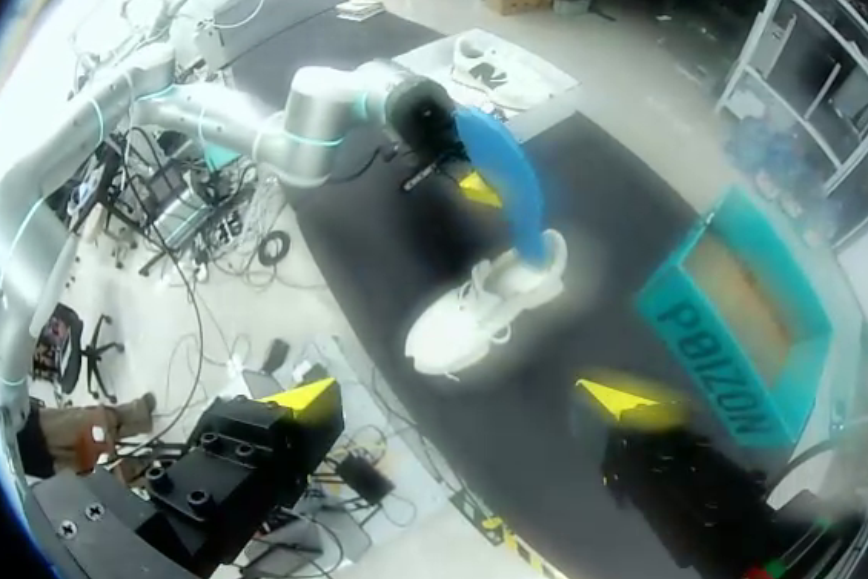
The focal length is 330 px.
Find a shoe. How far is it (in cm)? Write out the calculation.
Position in the image: (469, 321)
Endpoints: (417, 369), (563, 240)
Size in the image = √((563 − 417)² + (369 − 240)²) = 195 px
True size ≈ 27.5 cm
Depth = focal length × true size ÷ size in the image = 330 × 27.5 ÷ 195 = 46.5 cm
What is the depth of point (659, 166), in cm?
167.1
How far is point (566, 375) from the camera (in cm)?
47.6
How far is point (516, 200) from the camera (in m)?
0.267
